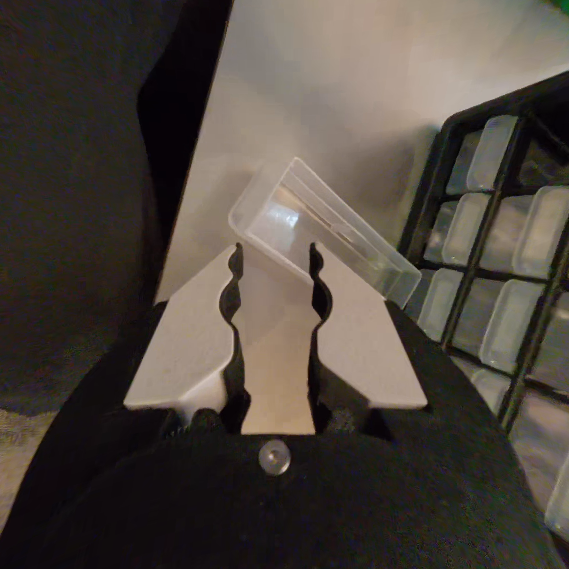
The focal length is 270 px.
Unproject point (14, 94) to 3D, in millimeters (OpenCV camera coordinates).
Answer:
(-138, -97, 127)

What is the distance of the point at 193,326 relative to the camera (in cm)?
8.2

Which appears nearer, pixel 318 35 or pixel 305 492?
pixel 305 492

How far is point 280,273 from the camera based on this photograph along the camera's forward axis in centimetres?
20.9

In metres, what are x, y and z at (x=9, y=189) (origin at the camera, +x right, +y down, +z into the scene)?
(-0.148, -0.052, 0.137)

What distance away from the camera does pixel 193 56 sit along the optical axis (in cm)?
15.6

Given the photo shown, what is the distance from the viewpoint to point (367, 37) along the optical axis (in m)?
0.20

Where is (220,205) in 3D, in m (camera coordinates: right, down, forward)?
(-0.044, -0.055, 0.180)

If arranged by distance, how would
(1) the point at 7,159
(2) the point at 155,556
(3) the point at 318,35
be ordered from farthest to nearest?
1. (3) the point at 318,35
2. (1) the point at 7,159
3. (2) the point at 155,556

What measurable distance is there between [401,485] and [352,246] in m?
0.20

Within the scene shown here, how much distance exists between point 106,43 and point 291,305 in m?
0.20

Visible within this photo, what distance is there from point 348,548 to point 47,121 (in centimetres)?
20.9

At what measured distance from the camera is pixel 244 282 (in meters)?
0.20

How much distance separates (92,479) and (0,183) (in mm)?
169

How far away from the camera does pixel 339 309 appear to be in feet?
0.30

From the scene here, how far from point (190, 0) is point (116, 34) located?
0.161ft

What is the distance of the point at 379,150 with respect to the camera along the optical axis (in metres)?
0.22

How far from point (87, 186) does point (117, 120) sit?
0.138 ft

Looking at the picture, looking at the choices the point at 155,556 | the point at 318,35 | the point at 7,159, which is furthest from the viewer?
the point at 318,35

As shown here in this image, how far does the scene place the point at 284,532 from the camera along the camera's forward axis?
4.3 cm

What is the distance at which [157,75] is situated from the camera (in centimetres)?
15.2

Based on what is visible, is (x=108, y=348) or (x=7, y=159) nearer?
(x=7, y=159)
